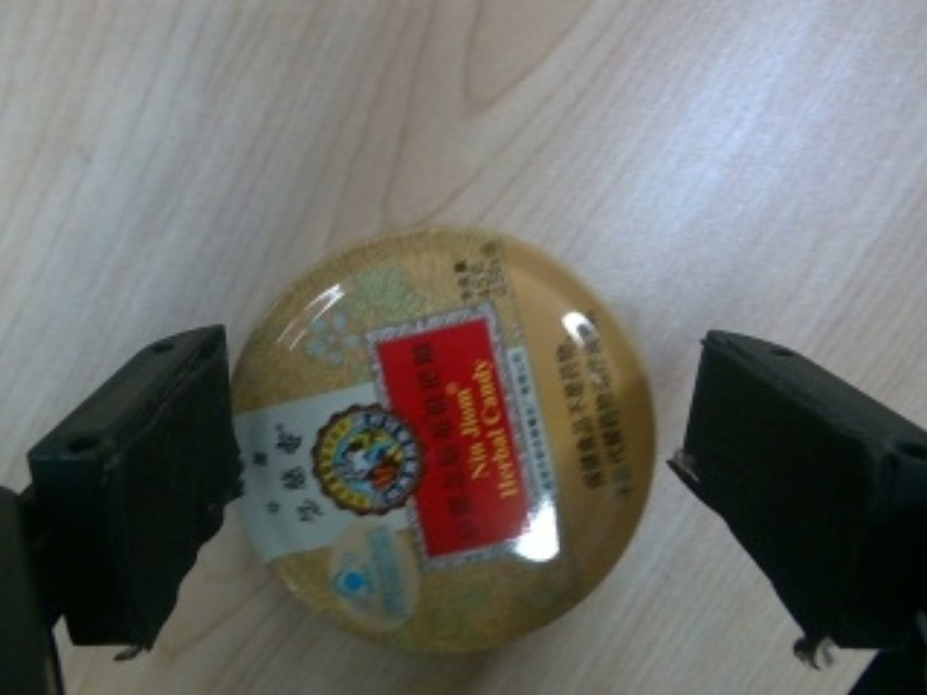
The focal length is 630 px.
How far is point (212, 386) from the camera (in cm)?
8.8
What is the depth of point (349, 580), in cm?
10.3
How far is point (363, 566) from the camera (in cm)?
10.3
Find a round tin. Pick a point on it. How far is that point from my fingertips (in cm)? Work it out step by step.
Where the fingertips would meet: pixel (456, 389), depth ≈ 11.4 cm
Round tin: pixel (441, 395), depth ≈ 10.0 cm
Forward = object depth - fingertip depth = 10.0 - 11.4 = -1.4 cm
Right of the fingertips ≈ -0.3 cm
Down from the fingertips ≈ 0.0 cm
Distance = sqrt(forward^2 + right^2 + down^2) = sqrt((-1.4)^2 + (-0.3)^2 + 0.0^2) = 1.4 cm
